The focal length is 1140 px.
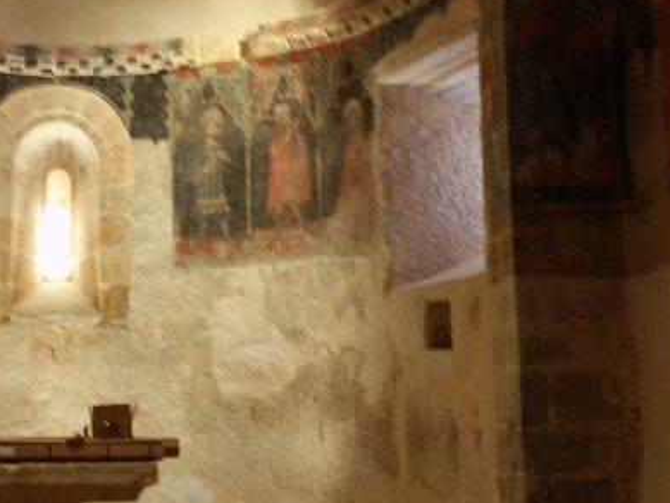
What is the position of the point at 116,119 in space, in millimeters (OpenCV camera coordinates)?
(-1890, -1144, 9723)

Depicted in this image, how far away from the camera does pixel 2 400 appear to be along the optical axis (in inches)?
364

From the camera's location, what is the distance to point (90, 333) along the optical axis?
943cm

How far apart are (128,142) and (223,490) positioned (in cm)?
303

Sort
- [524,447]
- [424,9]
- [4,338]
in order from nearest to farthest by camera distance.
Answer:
[524,447], [424,9], [4,338]

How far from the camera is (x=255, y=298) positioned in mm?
9151

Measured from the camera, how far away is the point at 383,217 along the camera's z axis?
838 cm

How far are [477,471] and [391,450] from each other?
1.15 meters

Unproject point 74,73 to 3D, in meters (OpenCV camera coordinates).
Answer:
(-2.27, -1.57, 9.78)

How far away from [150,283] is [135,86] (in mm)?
1731

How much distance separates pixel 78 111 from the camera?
9.74m

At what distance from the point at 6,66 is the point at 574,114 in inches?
205

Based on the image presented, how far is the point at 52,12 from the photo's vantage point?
32.9ft

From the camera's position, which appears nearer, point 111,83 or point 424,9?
point 424,9

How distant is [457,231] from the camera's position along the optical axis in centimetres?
854

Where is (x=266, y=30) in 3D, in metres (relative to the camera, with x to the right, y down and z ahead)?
(-0.55, -1.78, 9.12)

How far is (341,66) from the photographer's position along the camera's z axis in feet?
28.6

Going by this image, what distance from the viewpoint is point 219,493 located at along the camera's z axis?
9178 mm

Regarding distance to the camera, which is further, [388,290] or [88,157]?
[88,157]

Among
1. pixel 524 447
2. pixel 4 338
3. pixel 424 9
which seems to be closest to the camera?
pixel 524 447

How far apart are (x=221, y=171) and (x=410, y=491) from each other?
307 centimetres

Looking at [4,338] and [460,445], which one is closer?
[460,445]

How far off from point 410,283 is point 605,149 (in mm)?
2078
